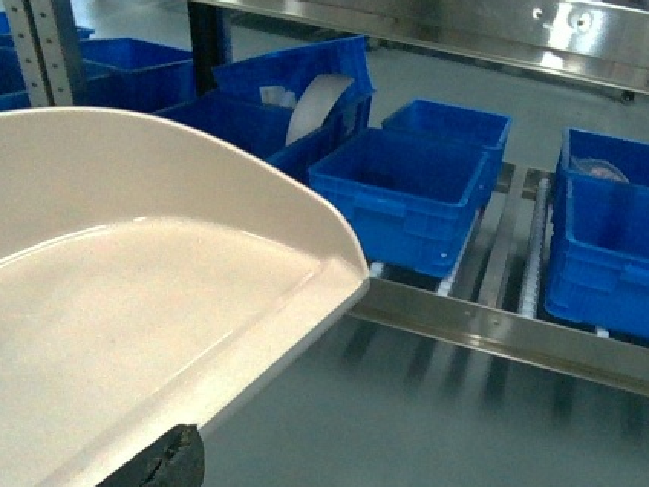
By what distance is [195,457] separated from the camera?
3.77 inches

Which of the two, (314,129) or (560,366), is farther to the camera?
(314,129)

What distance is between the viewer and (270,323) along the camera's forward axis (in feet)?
0.859

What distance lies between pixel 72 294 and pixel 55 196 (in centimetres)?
5.3

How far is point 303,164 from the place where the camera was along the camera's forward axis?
4.622 feet

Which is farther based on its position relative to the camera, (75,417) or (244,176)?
(244,176)

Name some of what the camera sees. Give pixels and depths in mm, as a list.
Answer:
- shelf (590,362): 1057 mm

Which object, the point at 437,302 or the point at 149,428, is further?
the point at 437,302

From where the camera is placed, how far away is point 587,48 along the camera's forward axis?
0.802 metres

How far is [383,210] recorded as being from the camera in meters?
1.182

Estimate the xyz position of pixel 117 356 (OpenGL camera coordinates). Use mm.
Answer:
(-85, -47, -261)

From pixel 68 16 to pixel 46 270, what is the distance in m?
1.047

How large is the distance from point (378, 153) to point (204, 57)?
2.076 ft

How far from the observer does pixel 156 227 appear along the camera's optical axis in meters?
0.321

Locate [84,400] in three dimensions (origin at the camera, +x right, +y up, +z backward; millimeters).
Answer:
(-92, -61, -244)

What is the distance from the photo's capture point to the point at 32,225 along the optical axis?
31.2 cm

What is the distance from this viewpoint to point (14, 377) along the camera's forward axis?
25.4 centimetres

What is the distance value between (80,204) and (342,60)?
142.8cm
